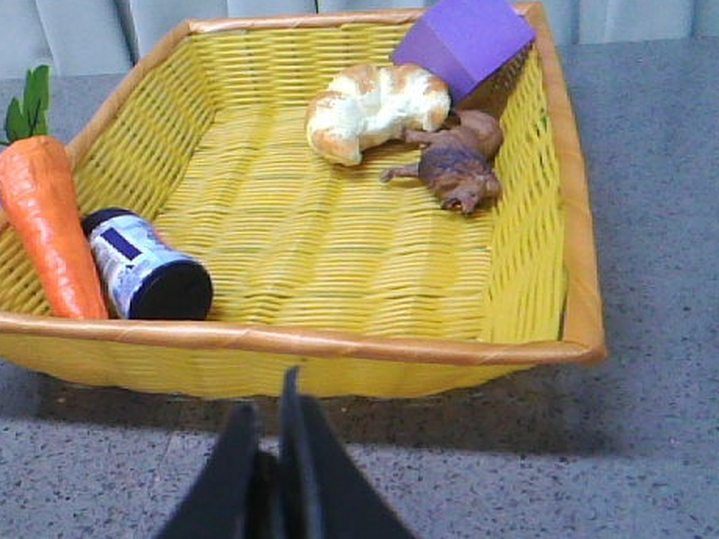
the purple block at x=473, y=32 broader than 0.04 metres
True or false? True.
